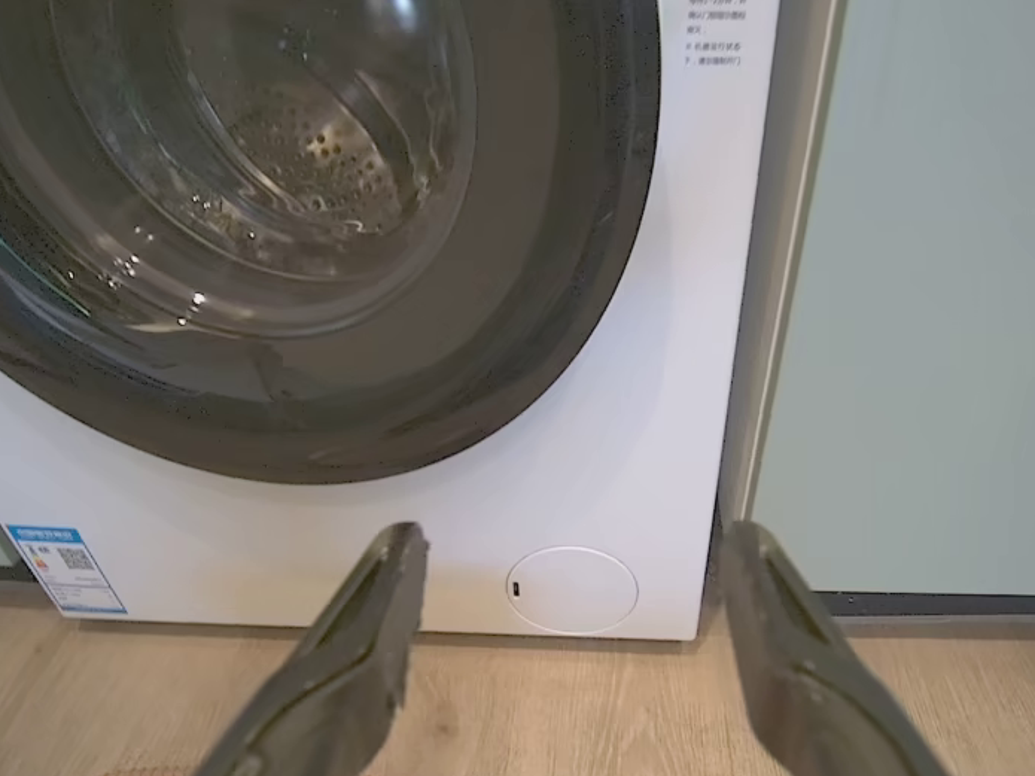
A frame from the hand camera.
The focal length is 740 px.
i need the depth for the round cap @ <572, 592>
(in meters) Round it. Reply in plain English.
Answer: The camera is 0.63 metres from the round cap @ <572, 592>.
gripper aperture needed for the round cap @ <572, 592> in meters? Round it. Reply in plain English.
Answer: roughly 0.11 metres
